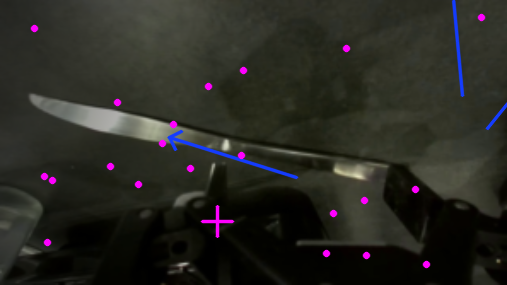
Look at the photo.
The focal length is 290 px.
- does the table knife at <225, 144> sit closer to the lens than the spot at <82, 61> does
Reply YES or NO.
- NO
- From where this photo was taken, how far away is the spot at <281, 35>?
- 12.2 cm
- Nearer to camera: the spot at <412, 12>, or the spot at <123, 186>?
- the spot at <412, 12>
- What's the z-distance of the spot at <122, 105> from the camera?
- 15.4 cm
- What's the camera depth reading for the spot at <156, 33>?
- 12.4 cm
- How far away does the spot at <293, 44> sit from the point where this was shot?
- 12.5 cm
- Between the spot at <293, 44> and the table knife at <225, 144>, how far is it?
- 7.3 cm
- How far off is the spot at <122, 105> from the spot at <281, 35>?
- 9.1 cm
